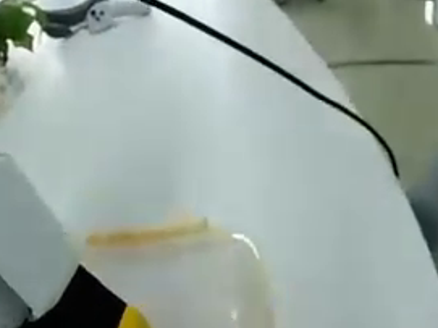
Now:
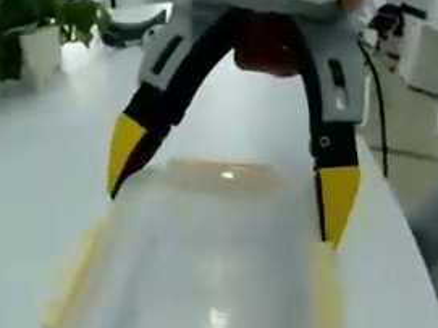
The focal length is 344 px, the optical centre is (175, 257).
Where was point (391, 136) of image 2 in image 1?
[378, 47]
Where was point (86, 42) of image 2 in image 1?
[28, 46]
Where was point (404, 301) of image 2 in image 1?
[406, 312]
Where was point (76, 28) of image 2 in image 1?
[11, 40]
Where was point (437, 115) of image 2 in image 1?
[422, 15]
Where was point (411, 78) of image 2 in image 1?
out of view
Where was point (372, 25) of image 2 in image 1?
out of view
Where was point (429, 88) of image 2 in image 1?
out of view
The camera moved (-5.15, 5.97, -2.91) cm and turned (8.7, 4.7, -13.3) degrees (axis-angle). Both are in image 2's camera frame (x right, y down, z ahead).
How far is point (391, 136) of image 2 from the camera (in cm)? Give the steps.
Match in image 1: (378, 47)
Lens distortion: too large to triangulate
Depth: about 187.1 cm
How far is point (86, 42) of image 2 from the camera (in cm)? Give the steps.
Match in image 1: (28, 46)
Lens distortion: too large to triangulate
Depth: about 59.2 cm
